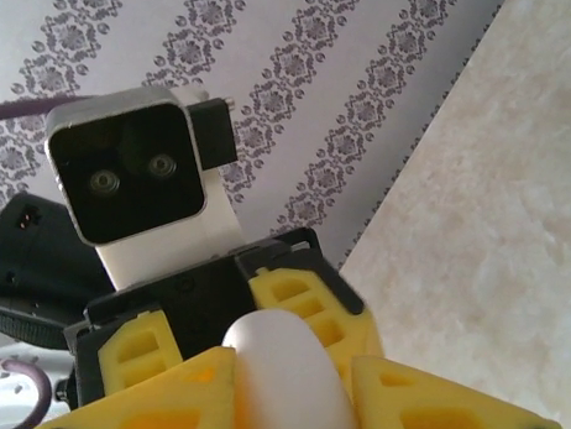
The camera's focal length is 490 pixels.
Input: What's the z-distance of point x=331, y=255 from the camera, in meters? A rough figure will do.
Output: Approximately 0.81 m.
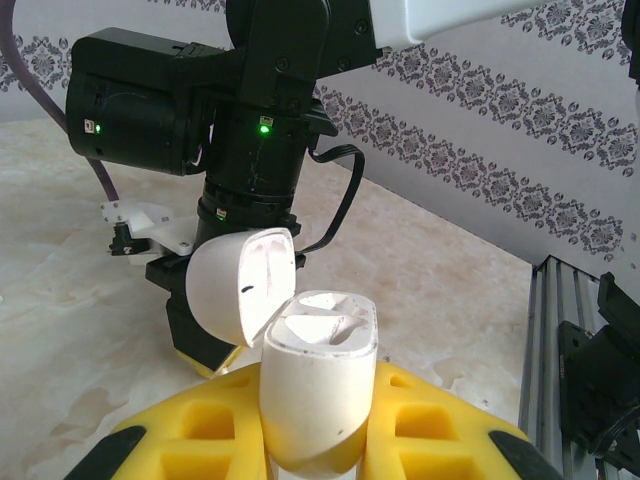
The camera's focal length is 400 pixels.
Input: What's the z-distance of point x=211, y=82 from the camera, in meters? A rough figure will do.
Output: Approximately 0.20 m.
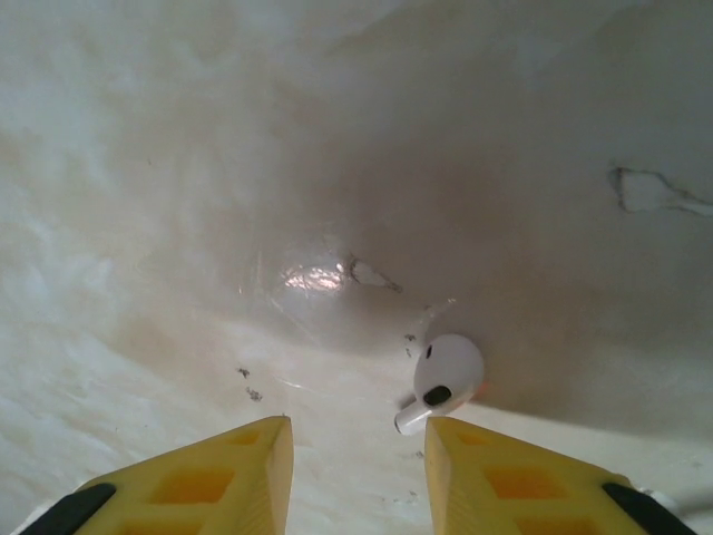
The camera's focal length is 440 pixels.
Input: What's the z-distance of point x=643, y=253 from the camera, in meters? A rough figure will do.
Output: Approximately 0.07 m.
